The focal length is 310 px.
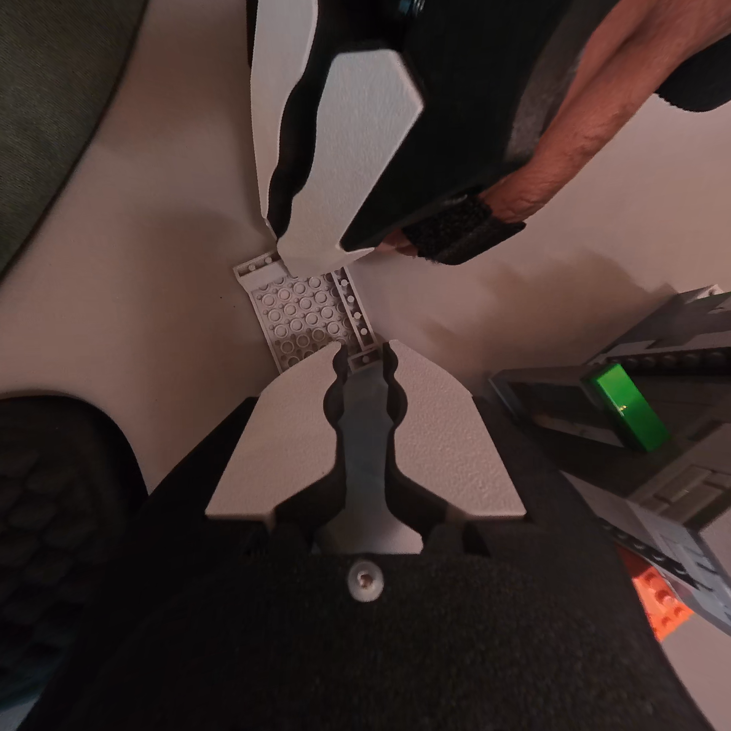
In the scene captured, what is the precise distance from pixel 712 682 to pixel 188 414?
0.959 feet

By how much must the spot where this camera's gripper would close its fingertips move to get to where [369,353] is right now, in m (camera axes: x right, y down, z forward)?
(0.002, 0.003, 0.005)

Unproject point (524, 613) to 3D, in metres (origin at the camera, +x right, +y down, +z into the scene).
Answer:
(0.024, 0.037, 0.046)

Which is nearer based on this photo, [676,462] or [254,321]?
[676,462]

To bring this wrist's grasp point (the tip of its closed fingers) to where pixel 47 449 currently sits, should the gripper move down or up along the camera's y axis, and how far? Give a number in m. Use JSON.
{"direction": "down", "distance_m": 0.044}

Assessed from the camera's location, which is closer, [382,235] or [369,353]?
[382,235]

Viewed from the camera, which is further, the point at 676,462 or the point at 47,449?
the point at 47,449

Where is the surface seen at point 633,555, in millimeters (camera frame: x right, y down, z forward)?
(110, 78, 126)

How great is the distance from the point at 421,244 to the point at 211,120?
144mm

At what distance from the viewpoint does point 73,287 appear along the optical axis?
0.149m

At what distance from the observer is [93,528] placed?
0.422 ft

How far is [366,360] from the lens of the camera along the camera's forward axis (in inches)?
5.87

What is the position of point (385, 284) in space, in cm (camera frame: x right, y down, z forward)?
(1.0, -4.1, 15.6)

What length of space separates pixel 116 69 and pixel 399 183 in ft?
0.600

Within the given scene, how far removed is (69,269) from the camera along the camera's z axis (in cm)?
14.9

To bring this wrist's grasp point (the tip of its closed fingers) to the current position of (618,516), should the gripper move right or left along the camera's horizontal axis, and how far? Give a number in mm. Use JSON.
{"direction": "right", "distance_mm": 68}

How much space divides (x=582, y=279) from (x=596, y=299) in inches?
0.49

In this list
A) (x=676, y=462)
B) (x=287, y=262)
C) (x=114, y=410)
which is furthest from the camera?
(x=114, y=410)

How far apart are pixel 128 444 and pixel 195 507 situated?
4.46 inches

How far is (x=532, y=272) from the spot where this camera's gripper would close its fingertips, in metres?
0.096

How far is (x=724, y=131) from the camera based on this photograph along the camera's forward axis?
16.6cm

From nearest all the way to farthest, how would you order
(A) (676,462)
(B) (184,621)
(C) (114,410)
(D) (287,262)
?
(B) (184,621) < (A) (676,462) < (D) (287,262) < (C) (114,410)

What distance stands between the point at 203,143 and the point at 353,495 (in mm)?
191

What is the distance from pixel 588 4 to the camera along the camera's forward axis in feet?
0.125

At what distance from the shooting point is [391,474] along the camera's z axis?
7.3cm

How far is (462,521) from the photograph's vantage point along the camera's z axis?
6.3cm

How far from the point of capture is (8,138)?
12.5cm
